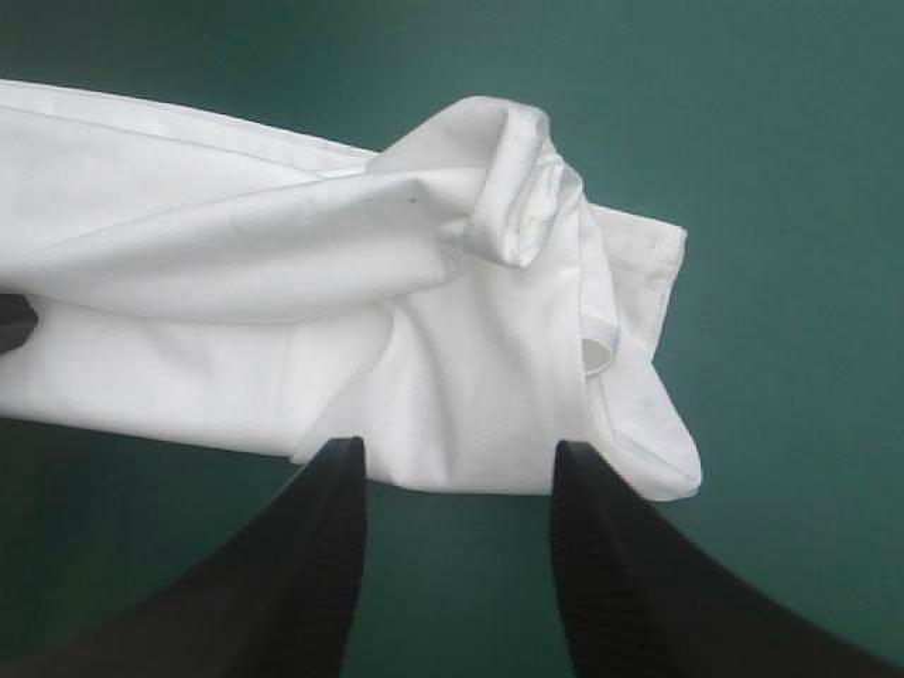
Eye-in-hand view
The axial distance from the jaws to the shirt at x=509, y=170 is 4.6 inches.
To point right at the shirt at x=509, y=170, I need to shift 0.7 inches to the right and 1.4 inches up.
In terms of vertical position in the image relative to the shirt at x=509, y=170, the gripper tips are further down.
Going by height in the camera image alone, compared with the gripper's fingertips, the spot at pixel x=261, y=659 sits lower.
